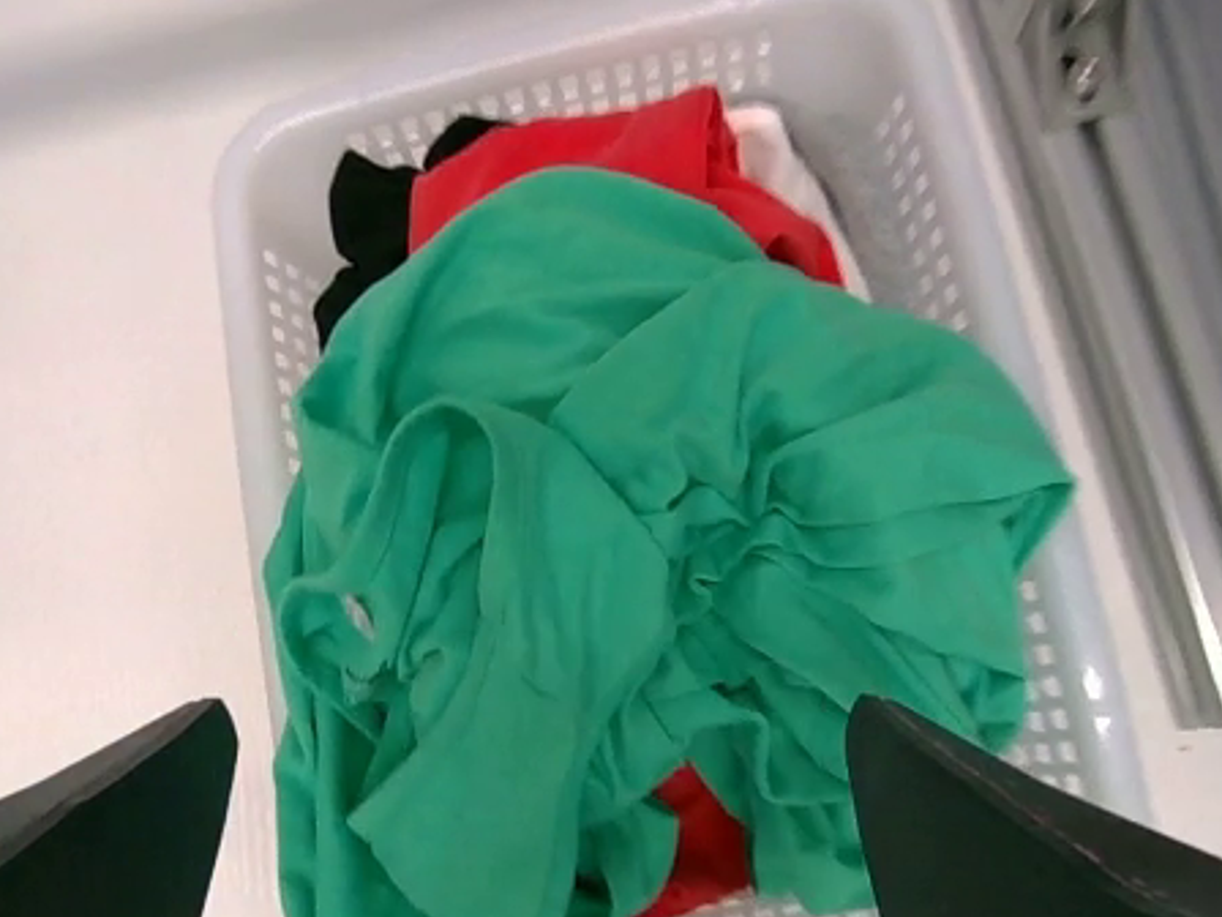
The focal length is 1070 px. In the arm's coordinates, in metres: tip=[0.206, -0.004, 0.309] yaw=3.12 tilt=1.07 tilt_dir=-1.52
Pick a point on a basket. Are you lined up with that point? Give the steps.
Basket: at (257, 227)
Spot straight below the gripper: (624, 760)
Error right in the picture ≈ -0.133 m
Error up in the picture ≈ 0.194 m
Picture right, in the arm's axes = (cos(yaw), sin(yaw)) = (cos(3.12), sin(3.12)) = (-1.000, 0.022)
Picture up, in the arm's axes = (-sin(yaw), cos(yaw)) = (-0.022, -1.000)
Move = error right × picture right + error up × picture up = -0.133 × (-1.000, 0.022) + 0.194 × (-0.022, -1.000) = (0.129, -0.197) m
Goal = tip + move = (0.206, -0.004) + (0.129, -0.197) = (0.335, -0.201) m
Distance to move = √(0.129² + (-0.197)²) = 0.235 m
Lined up (within 0.02 m)? 0.235 ≥ 0.02, so no
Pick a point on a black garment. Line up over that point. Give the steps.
Black garment: at (375, 200)
Spot straight below the gripper: (624, 760)
Error right in the picture ≈ -0.094 m
Error up in the picture ≈ 0.211 m
Picture right, in the arm's axes = (cos(yaw), sin(yaw)) = (cos(3.12), sin(3.12)) = (-1.000, 0.022)
Picture up, in the arm's axes = (-sin(yaw), cos(yaw)) = (-0.022, -1.000)
Move = error right × picture right + error up × picture up = -0.094 × (-1.000, 0.022) + 0.211 × (-0.022, -1.000) = (0.089, -0.213) m
Goal = tip + move = (0.206, -0.004) + (0.089, -0.213) = (0.295, -0.217) m
Distance to move = √(0.089² + (-0.213)²) = 0.231 m
Lined up before the move (within 0.02 m)? 0.231 ≥ 0.02, so no
